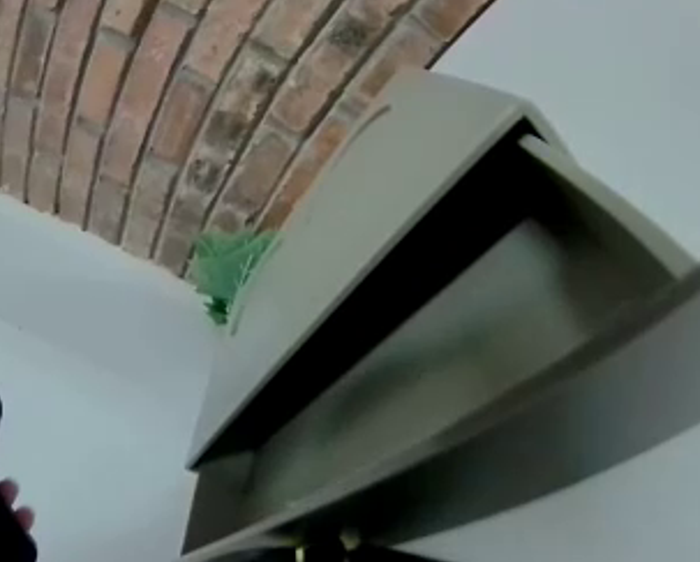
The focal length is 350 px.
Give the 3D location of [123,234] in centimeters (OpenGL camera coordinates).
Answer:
(-34.9, 8.7, -49.6)

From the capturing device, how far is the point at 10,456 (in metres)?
0.272

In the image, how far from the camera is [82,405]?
1.170 feet

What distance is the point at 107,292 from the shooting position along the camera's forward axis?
0.457 m

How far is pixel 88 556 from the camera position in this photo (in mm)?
272

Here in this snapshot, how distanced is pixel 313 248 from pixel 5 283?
496 millimetres

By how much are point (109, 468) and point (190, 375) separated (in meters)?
0.171

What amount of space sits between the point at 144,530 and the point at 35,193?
53.5cm

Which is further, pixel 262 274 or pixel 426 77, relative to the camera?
pixel 262 274

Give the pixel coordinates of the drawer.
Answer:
(495, 366)

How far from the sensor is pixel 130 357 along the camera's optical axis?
42.0cm

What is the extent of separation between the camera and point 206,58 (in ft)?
1.216

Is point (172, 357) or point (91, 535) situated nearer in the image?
point (91, 535)

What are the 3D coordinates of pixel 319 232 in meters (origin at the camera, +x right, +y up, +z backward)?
(-0.014, 0.024, -0.175)

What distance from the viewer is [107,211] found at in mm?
472

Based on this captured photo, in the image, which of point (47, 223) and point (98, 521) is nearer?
point (98, 521)

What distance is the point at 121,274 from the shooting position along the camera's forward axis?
0.489 m

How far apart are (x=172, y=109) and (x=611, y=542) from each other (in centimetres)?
52.0
